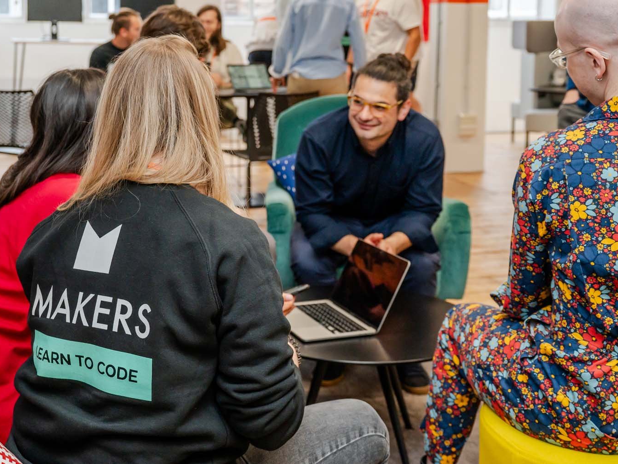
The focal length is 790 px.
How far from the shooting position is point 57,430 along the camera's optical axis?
1167 mm

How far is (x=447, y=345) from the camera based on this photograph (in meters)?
1.78

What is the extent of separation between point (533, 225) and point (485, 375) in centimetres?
34

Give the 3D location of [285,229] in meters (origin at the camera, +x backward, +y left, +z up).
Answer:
(-3.02, 0.09, 0.01)

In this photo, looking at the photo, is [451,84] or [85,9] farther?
[85,9]

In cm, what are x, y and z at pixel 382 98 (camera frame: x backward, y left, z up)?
(-278, -26, 47)

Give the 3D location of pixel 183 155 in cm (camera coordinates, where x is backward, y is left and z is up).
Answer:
(-121, 19, 12)

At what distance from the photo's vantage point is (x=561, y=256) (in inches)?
56.6

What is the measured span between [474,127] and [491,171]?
19.5 inches

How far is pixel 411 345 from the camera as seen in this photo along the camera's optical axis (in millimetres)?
2081

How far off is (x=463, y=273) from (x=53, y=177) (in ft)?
6.09

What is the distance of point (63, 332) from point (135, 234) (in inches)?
7.2

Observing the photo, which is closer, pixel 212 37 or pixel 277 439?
pixel 277 439

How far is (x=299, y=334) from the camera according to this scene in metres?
2.14

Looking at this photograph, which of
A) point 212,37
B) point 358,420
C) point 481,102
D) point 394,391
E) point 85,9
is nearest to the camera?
point 358,420

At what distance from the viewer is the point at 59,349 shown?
1.18 m

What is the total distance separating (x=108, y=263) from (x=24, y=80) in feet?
27.1

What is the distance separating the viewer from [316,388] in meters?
2.26

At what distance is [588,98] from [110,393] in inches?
40.8

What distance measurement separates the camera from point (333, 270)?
2.95m

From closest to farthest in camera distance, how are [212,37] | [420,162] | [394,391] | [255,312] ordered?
[255,312], [394,391], [420,162], [212,37]

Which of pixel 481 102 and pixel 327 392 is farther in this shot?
pixel 481 102

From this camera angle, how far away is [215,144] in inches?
50.0
